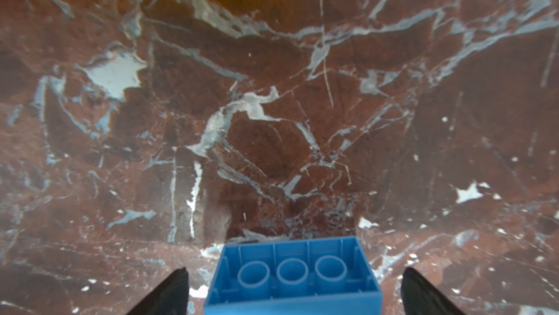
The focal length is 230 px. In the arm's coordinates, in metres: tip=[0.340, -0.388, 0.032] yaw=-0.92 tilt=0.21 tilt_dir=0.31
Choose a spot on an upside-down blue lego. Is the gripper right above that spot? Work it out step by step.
Upside-down blue lego: at (292, 288)
Spot straight below the gripper: (291, 285)
Offset right in the image: about -0.001 m
Offset up in the image: about 0.006 m
Image right, in the arm's axes = (cos(yaw), sin(yaw)) = (cos(-0.92), sin(-0.92)) = (0.606, -0.796)
Image up, in the arm's axes = (-sin(yaw), cos(yaw)) = (0.796, 0.606)
Move = offset right * image right + offset up * image up = -0.001 * (0.606, -0.796) + 0.006 * (0.796, 0.606) = (0.004, 0.004) m
New position = tip + move = (0.340, -0.388) + (0.004, 0.004) = (0.344, -0.384) m
Distance to move = sqrt(0.004^2 + 0.004^2) = 0.006 m
Lined up (within 0.02 m)? 0.006 < 0.02, so yes
